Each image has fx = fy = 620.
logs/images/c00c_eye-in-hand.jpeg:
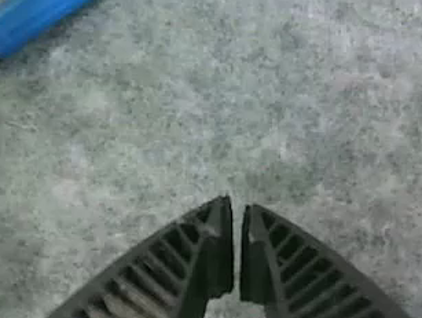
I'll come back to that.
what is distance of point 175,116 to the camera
~159 millimetres
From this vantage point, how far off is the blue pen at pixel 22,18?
~158 millimetres
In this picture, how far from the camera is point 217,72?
~158 millimetres
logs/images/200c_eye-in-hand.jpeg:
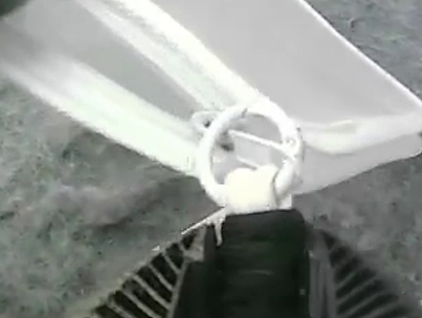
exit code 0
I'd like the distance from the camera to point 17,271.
~264 millimetres
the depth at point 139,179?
~285 millimetres
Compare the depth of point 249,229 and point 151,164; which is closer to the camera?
point 249,229
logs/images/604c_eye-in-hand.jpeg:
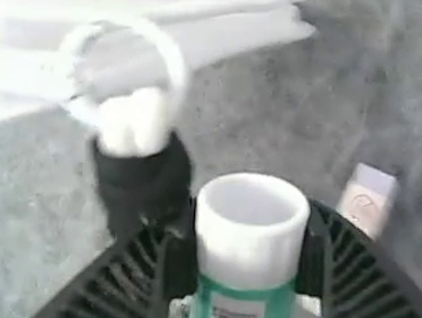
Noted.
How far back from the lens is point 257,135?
~292 millimetres
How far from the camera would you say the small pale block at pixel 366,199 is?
~244 millimetres
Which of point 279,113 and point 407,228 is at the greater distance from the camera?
point 279,113
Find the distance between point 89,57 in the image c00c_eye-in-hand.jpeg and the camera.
~163 millimetres
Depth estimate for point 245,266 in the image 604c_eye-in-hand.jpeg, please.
~116 millimetres
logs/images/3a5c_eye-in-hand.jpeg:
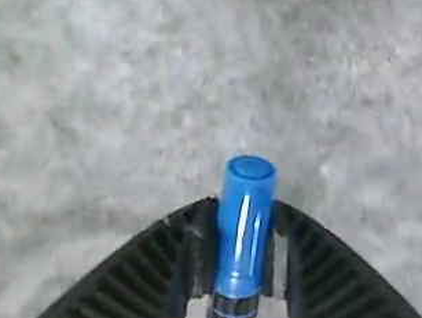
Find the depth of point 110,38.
~157 millimetres
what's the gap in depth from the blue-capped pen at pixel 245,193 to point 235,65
~32 millimetres
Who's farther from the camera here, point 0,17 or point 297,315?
point 0,17
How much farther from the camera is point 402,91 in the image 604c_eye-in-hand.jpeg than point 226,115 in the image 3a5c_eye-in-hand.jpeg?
101 millimetres
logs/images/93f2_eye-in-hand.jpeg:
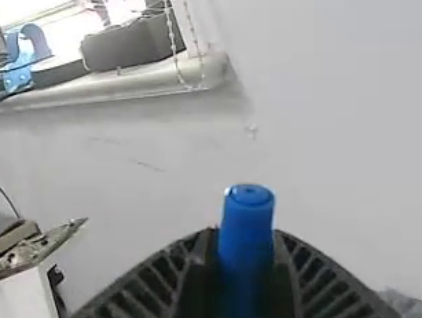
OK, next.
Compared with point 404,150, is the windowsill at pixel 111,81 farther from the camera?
yes
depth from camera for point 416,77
~541 millimetres
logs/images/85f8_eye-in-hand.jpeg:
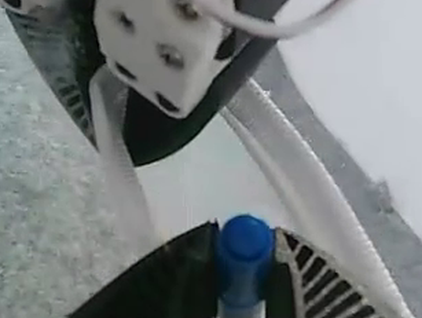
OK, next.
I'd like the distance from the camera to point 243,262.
~121 millimetres
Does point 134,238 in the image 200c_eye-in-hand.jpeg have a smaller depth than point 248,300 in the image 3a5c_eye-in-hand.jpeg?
no
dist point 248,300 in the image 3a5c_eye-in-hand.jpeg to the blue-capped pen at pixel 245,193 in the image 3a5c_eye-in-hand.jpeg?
~23 millimetres
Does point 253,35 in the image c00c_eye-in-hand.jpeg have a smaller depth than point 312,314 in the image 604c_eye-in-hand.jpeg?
yes
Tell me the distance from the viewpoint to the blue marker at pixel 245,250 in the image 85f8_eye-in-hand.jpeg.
~122 millimetres
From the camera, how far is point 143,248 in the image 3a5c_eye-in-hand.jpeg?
~117 millimetres
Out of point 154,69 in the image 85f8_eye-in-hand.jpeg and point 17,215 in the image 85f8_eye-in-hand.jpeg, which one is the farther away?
point 17,215 in the image 85f8_eye-in-hand.jpeg
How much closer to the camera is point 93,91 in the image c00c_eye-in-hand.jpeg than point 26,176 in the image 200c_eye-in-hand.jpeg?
122 millimetres
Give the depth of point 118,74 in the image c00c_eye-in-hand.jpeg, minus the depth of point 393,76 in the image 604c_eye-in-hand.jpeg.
-109 millimetres
